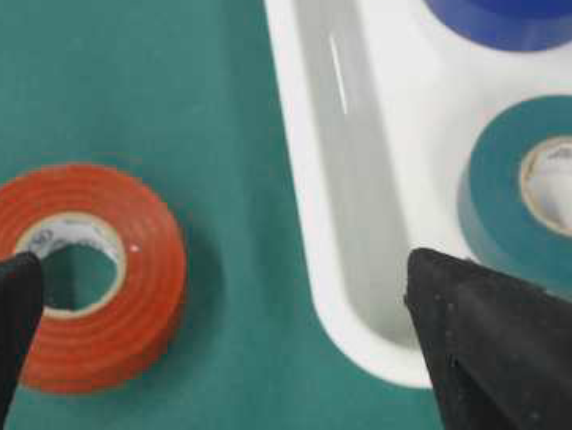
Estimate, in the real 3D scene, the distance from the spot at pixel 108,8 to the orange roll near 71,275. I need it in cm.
About 11.0 cm, straight-line.
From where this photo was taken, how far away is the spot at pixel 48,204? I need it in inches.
The spot at pixel 48,204 sits about 12.9 in away.
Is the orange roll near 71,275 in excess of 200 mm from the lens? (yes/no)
yes
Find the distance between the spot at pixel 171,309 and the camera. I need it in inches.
The camera is 12.4 in from the spot at pixel 171,309.
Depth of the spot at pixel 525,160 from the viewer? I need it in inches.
Maybe 13.4 in.
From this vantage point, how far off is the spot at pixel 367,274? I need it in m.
I'd estimate 0.339 m.
